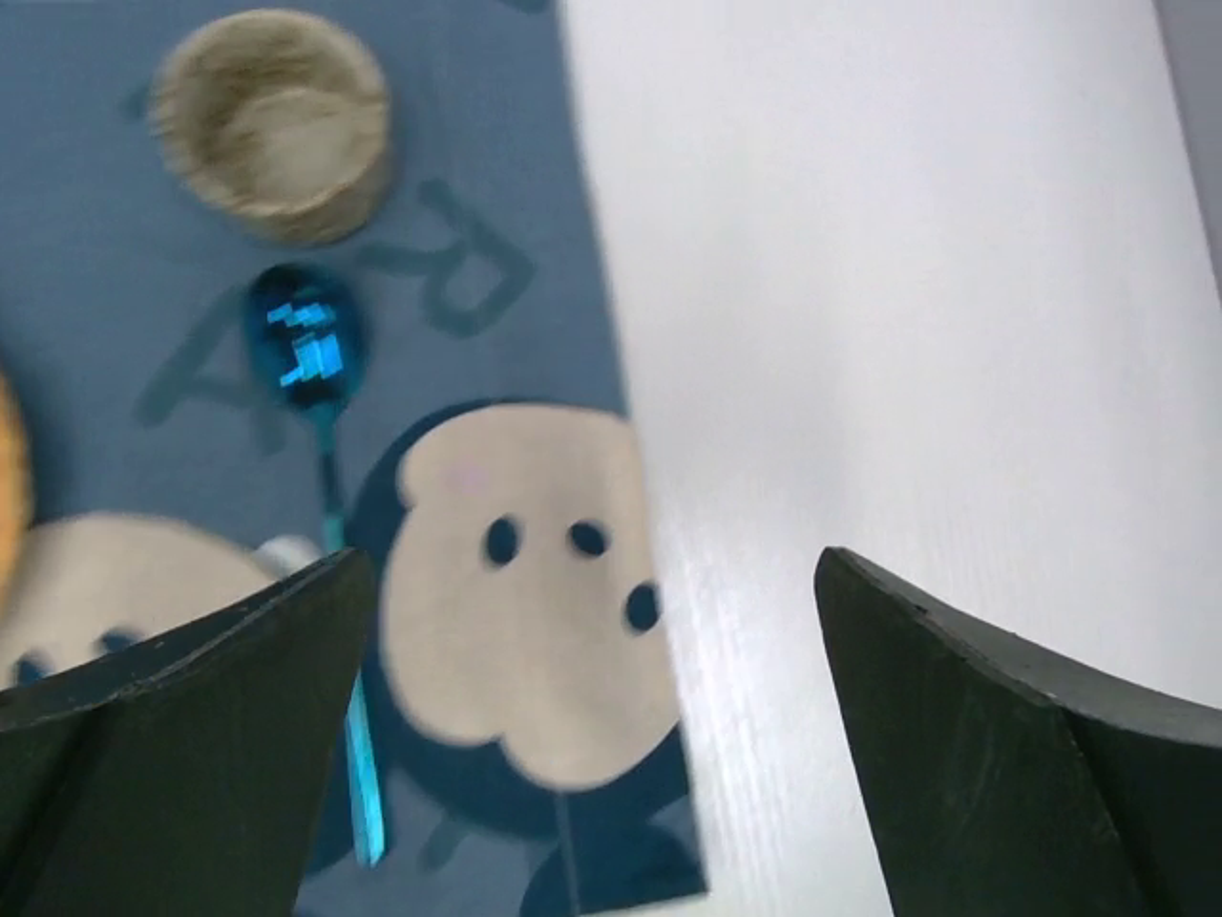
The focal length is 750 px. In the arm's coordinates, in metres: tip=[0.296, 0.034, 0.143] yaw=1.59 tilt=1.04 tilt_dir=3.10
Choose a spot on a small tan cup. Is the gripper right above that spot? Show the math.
Small tan cup: at (273, 125)
Spot straight below the gripper: (563, 575)
Gap right in the image ≈ -0.109 m
Gap up in the image ≈ 0.164 m
Image right, in the arm's axes = (cos(yaw), sin(yaw)) = (cos(1.59), sin(1.59)) = (-0.019, 1.000)
Image up, in the arm's axes = (-sin(yaw), cos(yaw)) = (-1.000, -0.019)
Move = gap right × image right + gap up × image up = -0.109 × (-0.019, 1.000) + 0.164 × (-1.000, -0.019) = (-0.162, -0.112) m
Target = tip + move = (0.296, 0.034) + (-0.162, -0.112) = (0.134, -0.078) m
Distance to move = √((-0.162)² + (-0.112)²) = 0.197 m
Lined up (within 0.02 m)? 0.197 ≥ 0.02, so no
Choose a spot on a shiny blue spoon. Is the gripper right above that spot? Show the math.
Shiny blue spoon: at (302, 354)
Spot straight below the gripper: (563, 575)
Gap right in the image ≈ -0.090 m
Gap up in the image ≈ 0.073 m
Image right, in the arm's axes = (cos(yaw), sin(yaw)) = (cos(1.59), sin(1.59)) = (-0.019, 1.000)
Image up, in the arm's axes = (-sin(yaw), cos(yaw)) = (-1.000, -0.019)
Move = gap right × image right + gap up × image up = -0.090 × (-0.019, 1.000) + 0.073 × (-1.000, -0.019) = (-0.071, -0.091) m
Target = tip + move = (0.296, 0.034) + (-0.071, -0.091) = (0.225, -0.057) m
Distance to move = √((-0.071)² + (-0.091)²) = 0.115 m
Lined up (within 0.02 m)? 0.115 ≥ 0.02, so no
